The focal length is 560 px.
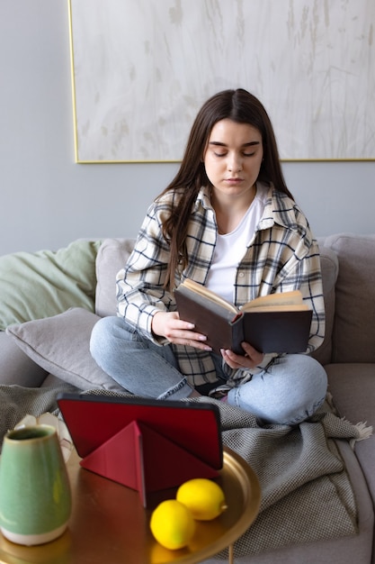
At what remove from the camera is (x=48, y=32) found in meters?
2.02

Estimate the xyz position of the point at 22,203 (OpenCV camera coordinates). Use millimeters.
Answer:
(-640, -306, 2158)

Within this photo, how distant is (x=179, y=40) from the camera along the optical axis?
6.64 ft

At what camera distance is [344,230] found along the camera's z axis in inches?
88.1

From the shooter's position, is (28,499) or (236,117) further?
(236,117)

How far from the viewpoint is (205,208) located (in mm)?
1532

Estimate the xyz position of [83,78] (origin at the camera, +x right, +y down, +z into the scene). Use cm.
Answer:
(-38, -75, 204)

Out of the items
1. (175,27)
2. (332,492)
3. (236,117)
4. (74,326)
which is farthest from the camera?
(175,27)

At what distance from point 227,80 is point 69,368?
4.00 feet

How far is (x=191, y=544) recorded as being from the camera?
0.72 m

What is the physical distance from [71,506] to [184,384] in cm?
77

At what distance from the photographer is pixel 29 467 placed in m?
0.69

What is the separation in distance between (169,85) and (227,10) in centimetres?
33

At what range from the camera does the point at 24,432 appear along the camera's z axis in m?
0.73

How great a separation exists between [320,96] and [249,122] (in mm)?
847

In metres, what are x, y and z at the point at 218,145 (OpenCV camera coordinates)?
(0.08, -0.34, 1.39)

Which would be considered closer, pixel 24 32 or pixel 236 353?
pixel 236 353

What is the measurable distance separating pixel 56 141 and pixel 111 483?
1576 millimetres

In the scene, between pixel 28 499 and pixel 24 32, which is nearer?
pixel 28 499

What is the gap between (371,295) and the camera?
1.81m

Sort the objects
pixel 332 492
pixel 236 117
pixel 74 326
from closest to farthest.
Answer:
pixel 332 492, pixel 236 117, pixel 74 326

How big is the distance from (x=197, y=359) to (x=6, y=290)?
2.35ft

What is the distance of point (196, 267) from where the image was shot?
5.07 ft
